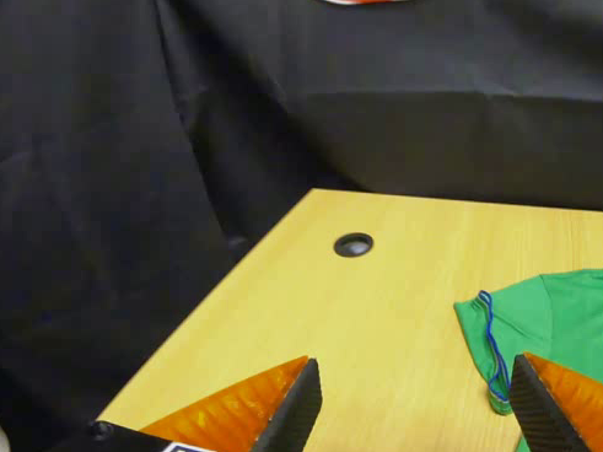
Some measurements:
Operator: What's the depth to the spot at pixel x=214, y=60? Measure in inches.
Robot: 23.8 inches
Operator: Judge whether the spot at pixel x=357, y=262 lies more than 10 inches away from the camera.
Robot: yes
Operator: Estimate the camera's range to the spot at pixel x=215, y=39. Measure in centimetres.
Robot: 57.1 centimetres
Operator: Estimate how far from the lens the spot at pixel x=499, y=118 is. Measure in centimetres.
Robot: 44.3 centimetres
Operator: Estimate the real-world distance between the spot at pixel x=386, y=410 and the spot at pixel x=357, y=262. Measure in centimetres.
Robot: 22.6 centimetres
